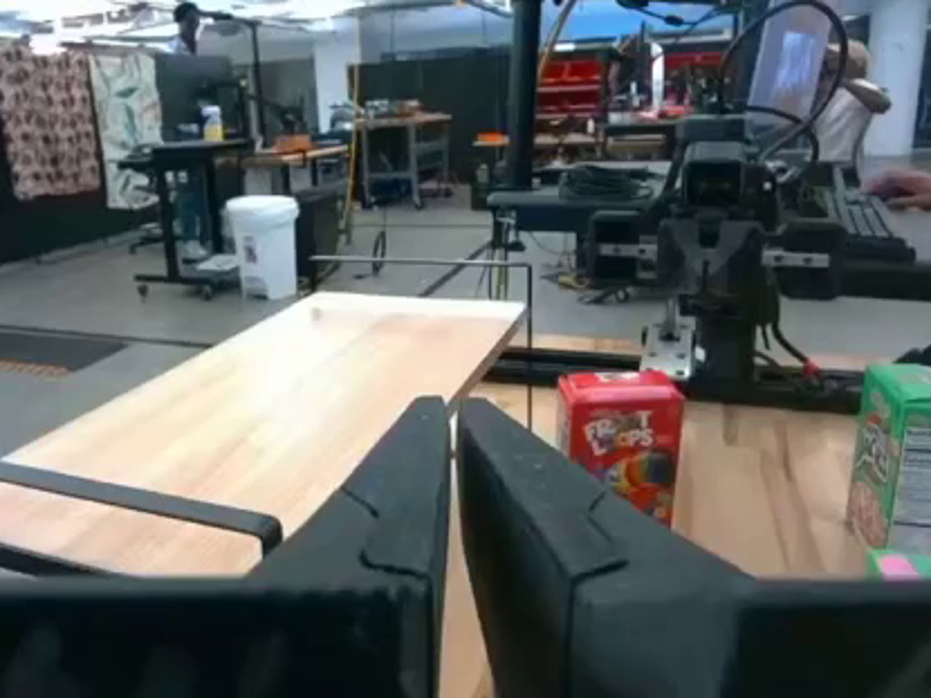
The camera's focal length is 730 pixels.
Prompt: how far ahead of the gripper tips is the green box at pixel x=920, y=420 along its axis
Measure in millimeters. Just the number.
Response: 282

Prompt: Would you say the red cereal box at pixel x=620, y=407 is left or right of the gripper?
Response: right

Prompt: Robot self-check: advance 140 mm in gripper direction; still short of the red cereal box at pixel x=620, y=407? Write 1 for yes and 0 for no.
Response: 1

Prompt: Does reaching the green box at pixel x=920, y=420 mean moving the hand left or right?
Response: right

